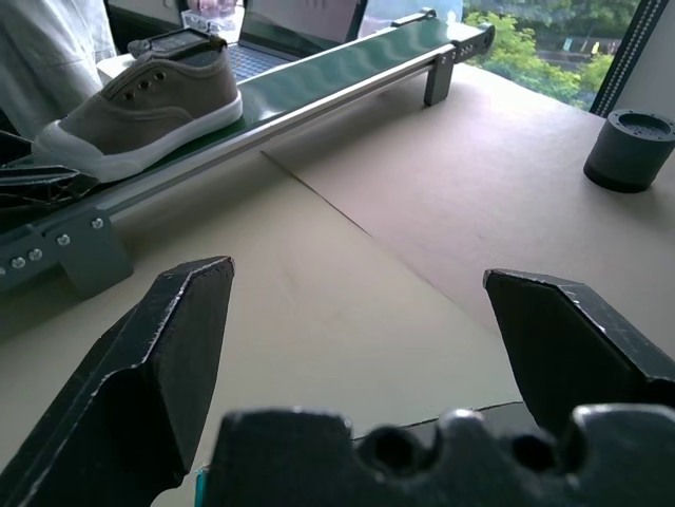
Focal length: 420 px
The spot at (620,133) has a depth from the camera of 0.40 metres.
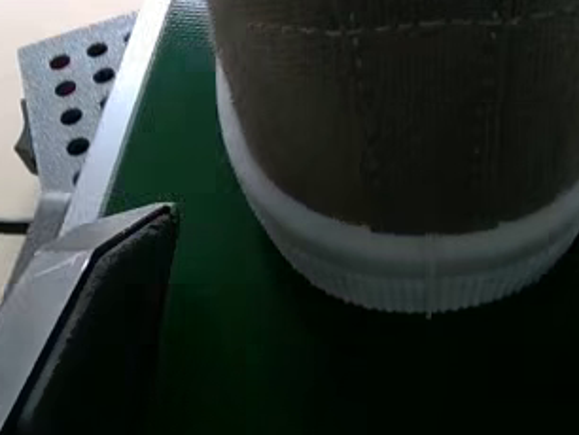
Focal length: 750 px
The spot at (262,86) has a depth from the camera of 0.08 metres.
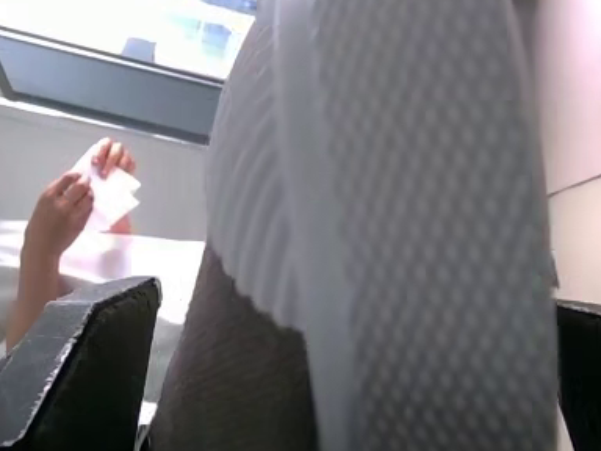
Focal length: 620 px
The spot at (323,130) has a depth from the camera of 0.07 metres.
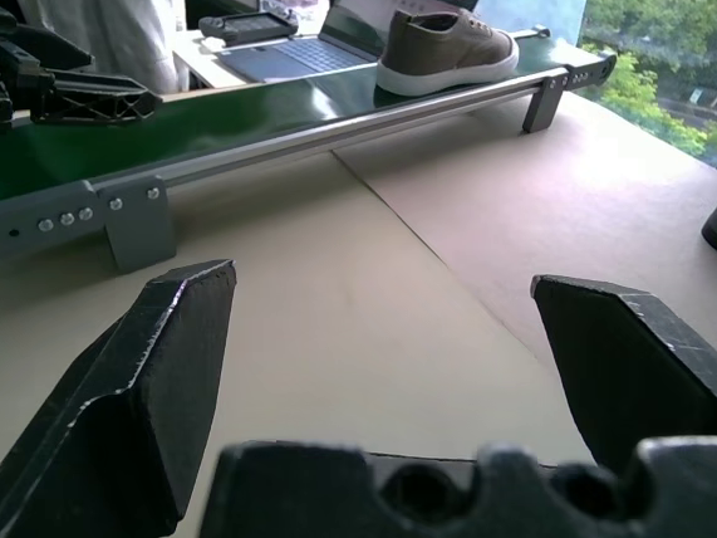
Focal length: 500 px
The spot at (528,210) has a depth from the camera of 0.46 metres.
